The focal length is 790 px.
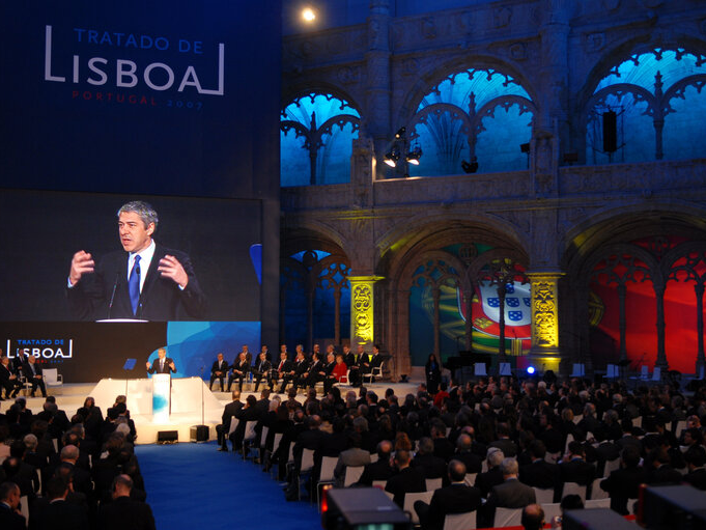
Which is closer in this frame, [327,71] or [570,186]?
[570,186]

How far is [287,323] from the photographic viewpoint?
81.4 feet

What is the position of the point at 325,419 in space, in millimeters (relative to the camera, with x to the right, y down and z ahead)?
(-356, 1970, 10079)

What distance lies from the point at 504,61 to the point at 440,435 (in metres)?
14.3

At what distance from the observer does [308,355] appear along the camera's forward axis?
23170 millimetres

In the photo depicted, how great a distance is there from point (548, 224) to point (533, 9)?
5641 millimetres

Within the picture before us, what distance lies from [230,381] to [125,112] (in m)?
7.07

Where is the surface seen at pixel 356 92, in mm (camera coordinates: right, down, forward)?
(89, -4843, 22221)

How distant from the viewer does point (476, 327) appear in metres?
22.1

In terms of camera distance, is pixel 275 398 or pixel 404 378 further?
pixel 404 378

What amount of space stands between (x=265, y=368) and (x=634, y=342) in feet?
31.6

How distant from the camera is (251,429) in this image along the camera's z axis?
11.8 meters

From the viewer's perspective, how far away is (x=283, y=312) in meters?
24.6

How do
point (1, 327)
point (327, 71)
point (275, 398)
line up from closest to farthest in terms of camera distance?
point (275, 398), point (1, 327), point (327, 71)

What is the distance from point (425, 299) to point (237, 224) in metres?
6.05

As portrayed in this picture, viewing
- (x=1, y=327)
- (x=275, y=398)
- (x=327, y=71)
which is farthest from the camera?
(x=327, y=71)

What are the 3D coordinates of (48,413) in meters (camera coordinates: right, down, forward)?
(-3.81, 1.85, 9.94)

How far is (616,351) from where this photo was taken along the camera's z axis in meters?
20.6

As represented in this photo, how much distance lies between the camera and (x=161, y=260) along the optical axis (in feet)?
63.5

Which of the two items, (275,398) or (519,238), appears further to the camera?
(519,238)

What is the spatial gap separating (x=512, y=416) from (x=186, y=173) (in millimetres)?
12120

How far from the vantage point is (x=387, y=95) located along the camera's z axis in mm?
21580

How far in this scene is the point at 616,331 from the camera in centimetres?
2059
